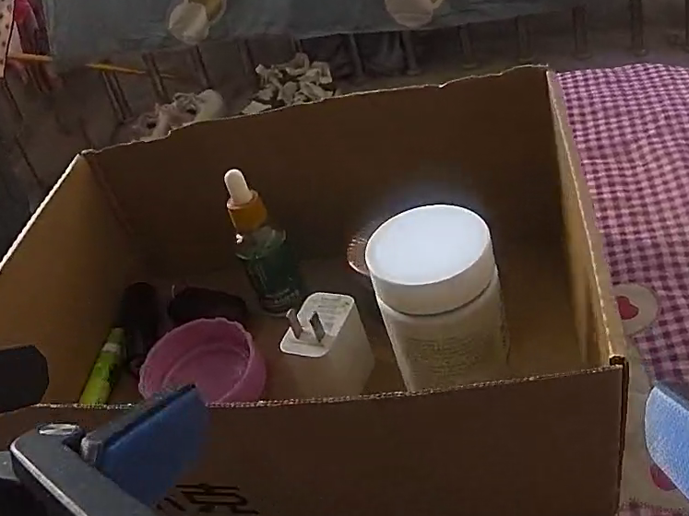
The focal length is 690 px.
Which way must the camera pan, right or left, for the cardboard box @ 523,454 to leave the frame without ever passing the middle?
left
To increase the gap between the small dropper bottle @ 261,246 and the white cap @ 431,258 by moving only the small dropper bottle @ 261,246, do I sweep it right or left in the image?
left
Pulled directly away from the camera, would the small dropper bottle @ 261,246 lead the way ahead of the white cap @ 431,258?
yes
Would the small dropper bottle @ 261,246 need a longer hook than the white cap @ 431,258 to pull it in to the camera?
yes
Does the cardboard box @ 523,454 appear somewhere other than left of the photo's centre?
yes
